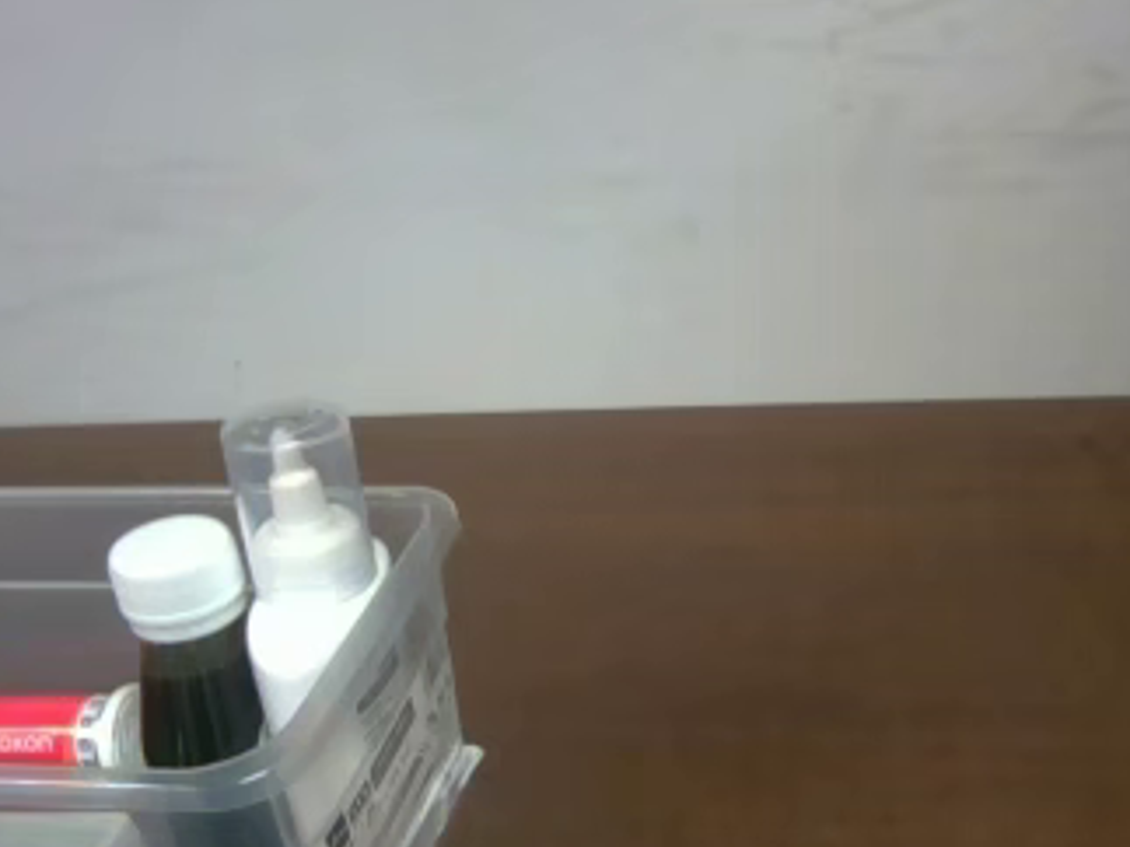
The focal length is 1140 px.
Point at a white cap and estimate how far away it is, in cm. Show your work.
Pixel: (176, 558)
Edges: (116, 599), (239, 558)
Size in pixels = √((239 − 116)² + (599 − 558)²) = 130 px
Physical size ≈ 2.9 cm
Distance = focal length × physical size / size in pixels = 1140 × 2.9 / 130 = 25.4 cm
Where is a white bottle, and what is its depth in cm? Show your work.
Pixel: (316, 554)
Edges: (258, 580), (381, 585)
Size in pixels = √((381 − 258)² + (585 − 580)²) = 123 px
Physical size ≈ 2.9 cm
Distance = focal length × physical size / size in pixels = 1140 × 2.9 / 123 = 26.9 cm
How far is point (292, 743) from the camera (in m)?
0.237
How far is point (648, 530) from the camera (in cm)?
50.5
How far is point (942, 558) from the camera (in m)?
0.468
